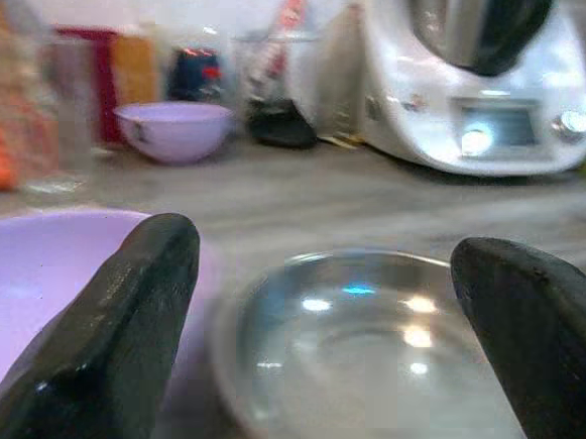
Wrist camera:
Say which is nearer to the lens: the point at (298,62) or the steel bowl seen at (362,349).
the steel bowl seen at (362,349)
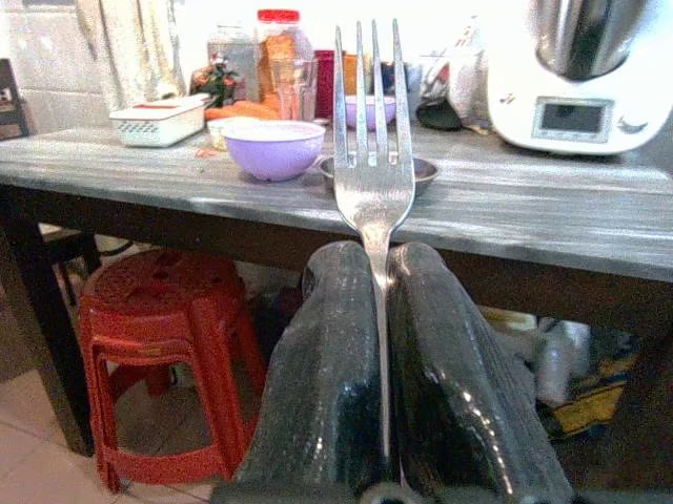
Say which is nearer to the lens: the fork seen at (373,191) or the point at (270,400).
the point at (270,400)
